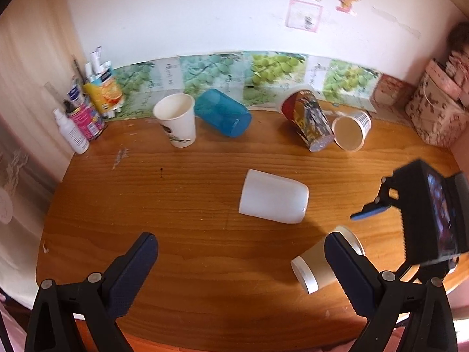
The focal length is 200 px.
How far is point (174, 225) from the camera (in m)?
0.293
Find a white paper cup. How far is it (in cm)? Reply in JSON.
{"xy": [174, 110], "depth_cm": 33.2}
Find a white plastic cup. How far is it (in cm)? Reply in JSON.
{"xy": [314, 272], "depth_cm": 20.4}
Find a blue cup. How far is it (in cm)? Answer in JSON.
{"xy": [219, 110], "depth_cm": 35.3}
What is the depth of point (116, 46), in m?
0.347
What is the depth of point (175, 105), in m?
0.332
